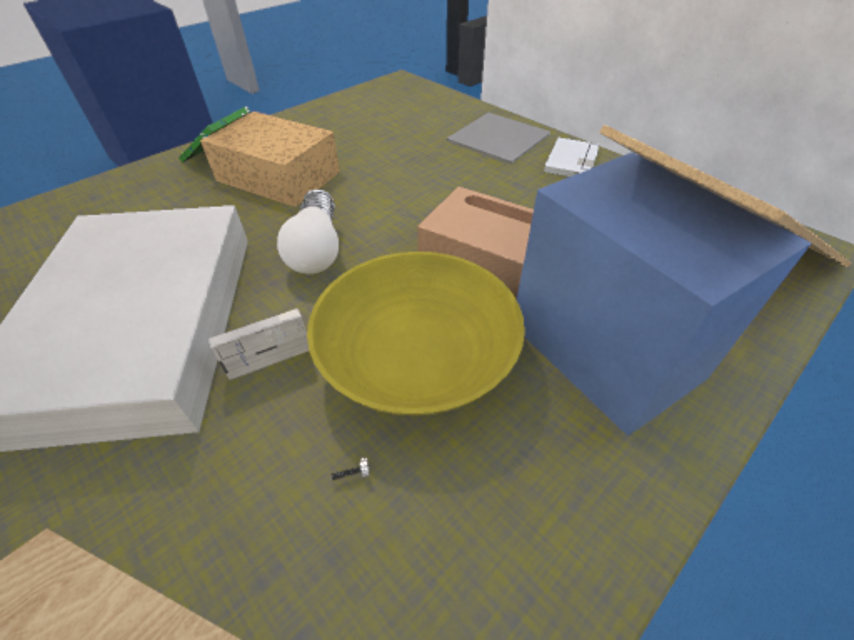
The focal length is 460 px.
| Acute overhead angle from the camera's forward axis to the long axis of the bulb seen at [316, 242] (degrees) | 0 |
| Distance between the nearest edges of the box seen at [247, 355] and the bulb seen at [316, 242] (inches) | 2.1 |
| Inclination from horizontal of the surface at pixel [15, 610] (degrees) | 23 |
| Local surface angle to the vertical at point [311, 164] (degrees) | 0 |
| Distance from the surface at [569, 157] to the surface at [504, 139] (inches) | 2.9 |
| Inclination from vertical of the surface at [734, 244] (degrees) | 90 |
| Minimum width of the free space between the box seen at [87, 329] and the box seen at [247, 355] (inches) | 0.3 |
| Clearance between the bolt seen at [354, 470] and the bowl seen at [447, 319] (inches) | 1.0 |
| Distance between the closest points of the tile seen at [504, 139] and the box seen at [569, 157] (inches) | 0.6 |
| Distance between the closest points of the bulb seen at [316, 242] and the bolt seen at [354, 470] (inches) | 5.8 |
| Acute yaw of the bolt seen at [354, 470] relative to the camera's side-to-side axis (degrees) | 15 |
